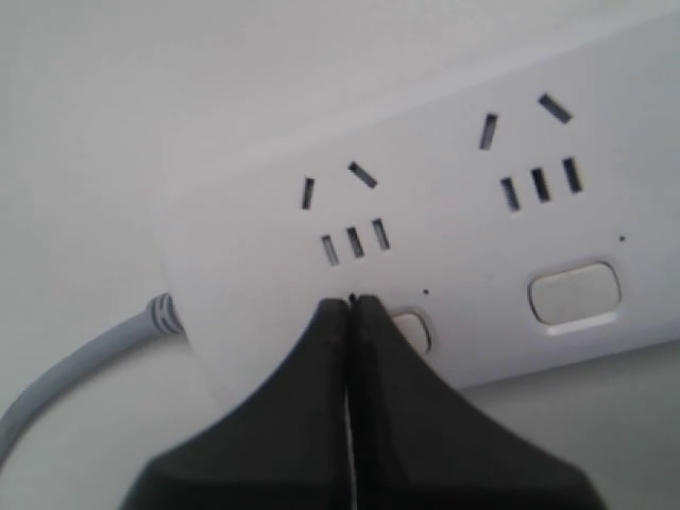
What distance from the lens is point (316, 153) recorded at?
0.404 feet

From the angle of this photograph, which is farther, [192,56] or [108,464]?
[108,464]

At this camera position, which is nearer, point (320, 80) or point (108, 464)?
point (320, 80)

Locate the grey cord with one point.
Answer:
(64, 388)

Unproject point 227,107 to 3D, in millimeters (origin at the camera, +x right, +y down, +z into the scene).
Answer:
(-31, -35, 148)

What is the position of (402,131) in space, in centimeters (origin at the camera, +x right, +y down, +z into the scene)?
(1.5, -2.3, 11.9)

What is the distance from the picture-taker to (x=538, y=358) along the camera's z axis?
12.3 cm

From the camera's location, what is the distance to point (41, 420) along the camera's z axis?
0.179m

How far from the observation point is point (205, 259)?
0.133m

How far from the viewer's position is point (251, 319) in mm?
134

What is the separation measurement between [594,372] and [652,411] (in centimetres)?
1.9

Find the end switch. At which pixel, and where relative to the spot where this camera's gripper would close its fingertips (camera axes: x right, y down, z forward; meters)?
(414, 330), offset (0.017, -0.008, 0.008)

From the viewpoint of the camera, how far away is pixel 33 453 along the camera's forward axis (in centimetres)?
18.3

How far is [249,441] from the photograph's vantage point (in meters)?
0.065

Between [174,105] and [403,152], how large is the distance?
2.82 inches

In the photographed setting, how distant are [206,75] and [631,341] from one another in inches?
5.00

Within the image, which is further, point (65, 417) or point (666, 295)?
point (65, 417)

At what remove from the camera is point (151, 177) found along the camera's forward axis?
0.515 ft

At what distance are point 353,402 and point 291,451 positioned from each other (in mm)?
39
